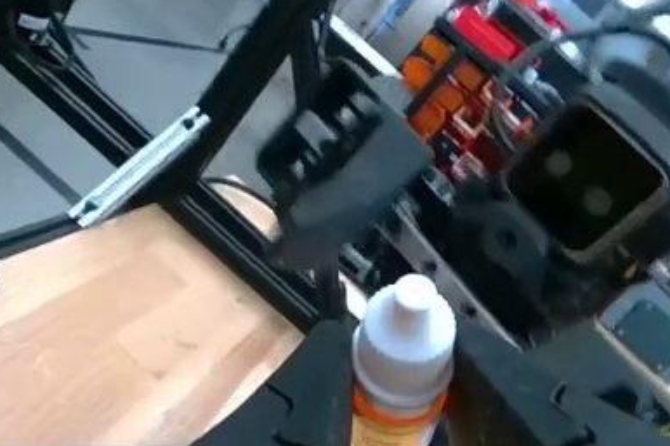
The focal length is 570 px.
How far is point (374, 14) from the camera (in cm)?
437.5
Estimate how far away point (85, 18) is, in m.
2.834
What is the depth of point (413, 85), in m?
2.386
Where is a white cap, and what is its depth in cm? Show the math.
Location: (405, 330)
Edge pixels: (398, 405), (409, 274)
Size in pixels = sqrt((409 - 398)^2 + (405 - 274)^2) = 131 px
Actual size: about 2.2 cm
Depth = focal length * actual size / size in pixels = 570 * 2.2 / 131 = 9.6 cm
